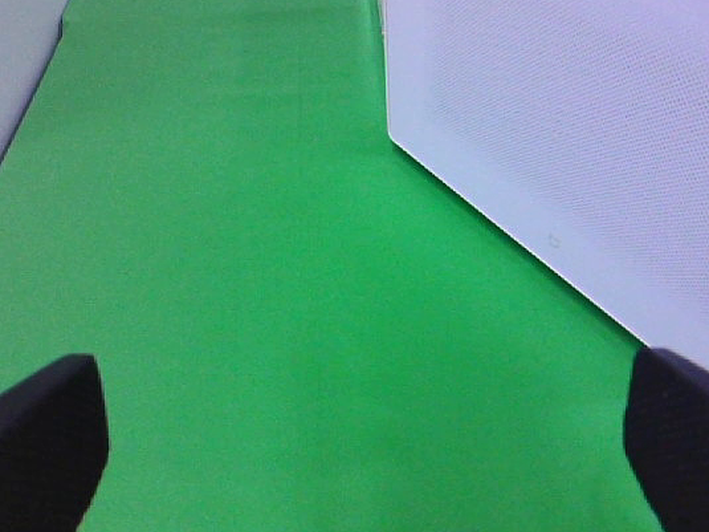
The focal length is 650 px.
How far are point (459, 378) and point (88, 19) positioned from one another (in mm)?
582

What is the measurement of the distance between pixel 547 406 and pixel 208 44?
49.6 cm

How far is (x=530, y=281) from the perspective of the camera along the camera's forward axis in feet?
1.51

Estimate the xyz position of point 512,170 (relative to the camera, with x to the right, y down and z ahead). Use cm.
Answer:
(10.5, -6.3, 42.9)

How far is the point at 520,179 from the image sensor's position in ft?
1.40

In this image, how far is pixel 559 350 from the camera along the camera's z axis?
16.81 inches

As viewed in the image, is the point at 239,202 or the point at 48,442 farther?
the point at 239,202

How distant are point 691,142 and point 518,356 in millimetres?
176

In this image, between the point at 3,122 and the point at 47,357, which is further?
the point at 3,122

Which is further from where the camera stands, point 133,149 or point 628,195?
point 133,149

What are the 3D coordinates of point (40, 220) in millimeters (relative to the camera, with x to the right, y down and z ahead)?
(-252, -37, 534)

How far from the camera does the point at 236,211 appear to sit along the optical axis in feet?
1.72

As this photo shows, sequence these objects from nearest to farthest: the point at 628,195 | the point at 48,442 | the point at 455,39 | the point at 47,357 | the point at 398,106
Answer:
1. the point at 48,442
2. the point at 628,195
3. the point at 455,39
4. the point at 47,357
5. the point at 398,106

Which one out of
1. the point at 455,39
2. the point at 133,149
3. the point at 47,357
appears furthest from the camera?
the point at 133,149

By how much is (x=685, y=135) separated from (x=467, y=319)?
189 mm

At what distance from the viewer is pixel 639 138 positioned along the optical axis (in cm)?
32.8

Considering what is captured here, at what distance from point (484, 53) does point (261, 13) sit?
0.39 metres

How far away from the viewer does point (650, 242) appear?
0.36 m

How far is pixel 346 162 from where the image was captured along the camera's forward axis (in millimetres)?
550

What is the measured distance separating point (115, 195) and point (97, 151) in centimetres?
6.3

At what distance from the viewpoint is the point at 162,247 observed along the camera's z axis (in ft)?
1.66

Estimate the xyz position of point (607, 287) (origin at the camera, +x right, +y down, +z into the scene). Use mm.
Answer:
(160, 13, 412)

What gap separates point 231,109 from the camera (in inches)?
23.84
